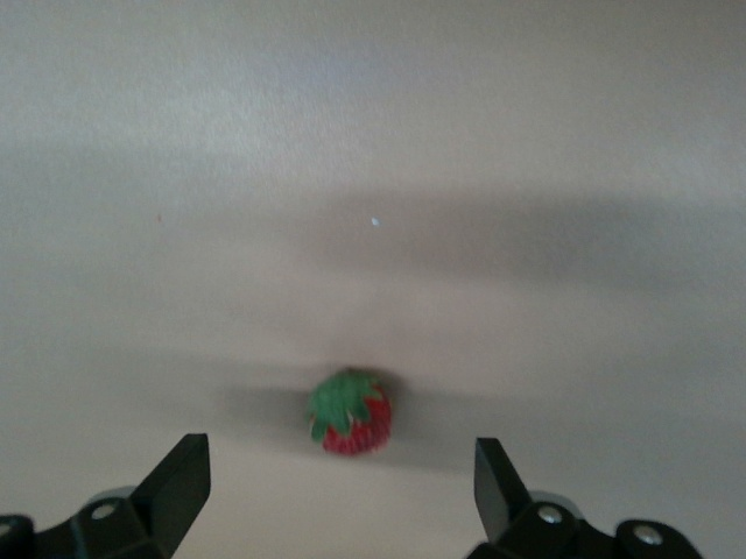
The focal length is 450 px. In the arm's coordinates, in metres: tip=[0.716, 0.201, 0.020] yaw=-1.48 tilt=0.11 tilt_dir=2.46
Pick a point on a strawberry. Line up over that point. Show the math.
Strawberry: at (347, 407)
Going straight down, the gripper lands at: (346, 445)
Offset right in the image ≈ 0.001 m
Offset up in the image ≈ 0.016 m
Image right, in the arm's axes = (cos(yaw), sin(yaw)) = (cos(-1.48), sin(-1.48)) = (0.091, -0.996)
Image up, in the arm's axes = (-sin(yaw), cos(yaw)) = (0.996, 0.091)
Move = offset right × image right + offset up × image up = 0.001 × (0.091, -0.996) + 0.016 × (0.996, 0.091) = (0.016, 0.000) m
New position = tip + move = (0.716, 0.201) + (0.016, 0.000) = (0.732, 0.201) m
Distance to move = √(0.016² + 0.000²) = 0.016 m
Lined up to begin with (within 0.02 m)? 0.016 < 0.02, so yes
